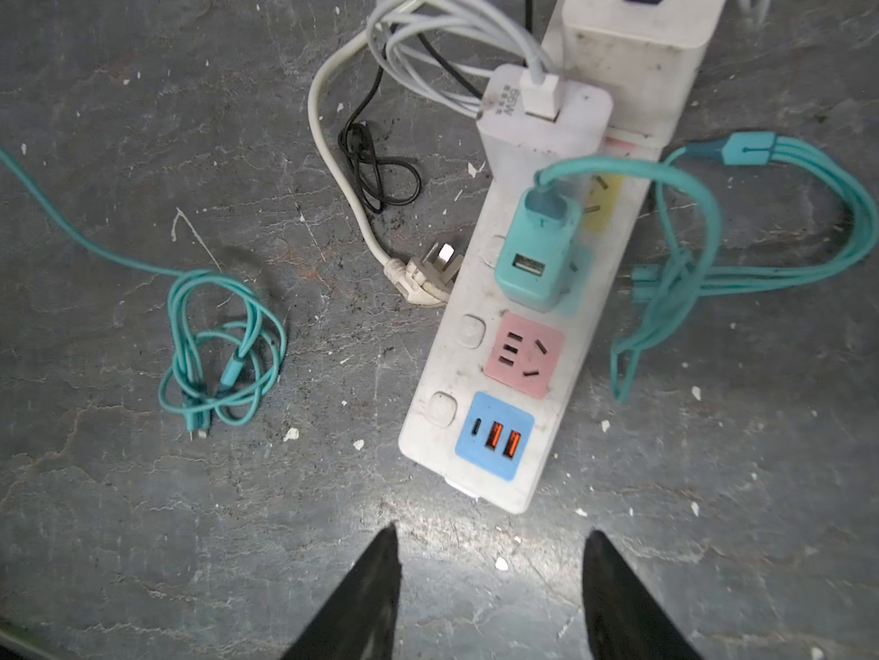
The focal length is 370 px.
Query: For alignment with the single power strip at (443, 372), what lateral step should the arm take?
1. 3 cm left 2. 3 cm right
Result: 1.
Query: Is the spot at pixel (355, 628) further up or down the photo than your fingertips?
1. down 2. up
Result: 1.
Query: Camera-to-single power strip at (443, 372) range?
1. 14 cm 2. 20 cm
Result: 2.
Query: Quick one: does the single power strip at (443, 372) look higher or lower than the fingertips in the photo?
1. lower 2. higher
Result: 2.
